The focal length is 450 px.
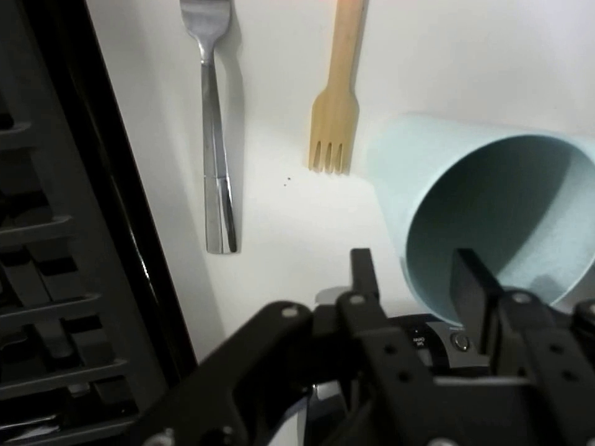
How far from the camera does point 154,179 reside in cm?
28.8

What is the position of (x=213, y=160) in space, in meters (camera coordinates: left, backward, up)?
(0.051, -0.283, 0.038)

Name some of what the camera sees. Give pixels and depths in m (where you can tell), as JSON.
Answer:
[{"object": "wooden fork", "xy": [334, 118], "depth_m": 0.281}, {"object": "metal fork", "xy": [216, 143], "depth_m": 0.277}, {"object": "cup", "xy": [427, 179]}]

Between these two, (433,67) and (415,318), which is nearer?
(433,67)

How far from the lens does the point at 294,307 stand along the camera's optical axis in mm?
119

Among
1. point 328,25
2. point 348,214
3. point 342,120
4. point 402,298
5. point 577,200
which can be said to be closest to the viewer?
point 577,200

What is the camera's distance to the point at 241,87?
10.64 inches

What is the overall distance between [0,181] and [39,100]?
2.90 inches

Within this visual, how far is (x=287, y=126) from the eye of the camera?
11.09 inches

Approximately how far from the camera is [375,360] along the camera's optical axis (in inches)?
3.61

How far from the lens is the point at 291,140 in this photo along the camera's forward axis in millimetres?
285

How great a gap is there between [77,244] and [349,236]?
0.548 ft

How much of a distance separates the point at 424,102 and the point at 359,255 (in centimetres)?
16.1

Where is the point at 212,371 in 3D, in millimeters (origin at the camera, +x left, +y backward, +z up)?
(18, -98, -32)

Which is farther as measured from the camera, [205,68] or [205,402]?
[205,68]

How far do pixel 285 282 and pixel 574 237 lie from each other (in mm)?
191

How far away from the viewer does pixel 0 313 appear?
0.287 meters

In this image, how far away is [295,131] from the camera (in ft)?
0.929
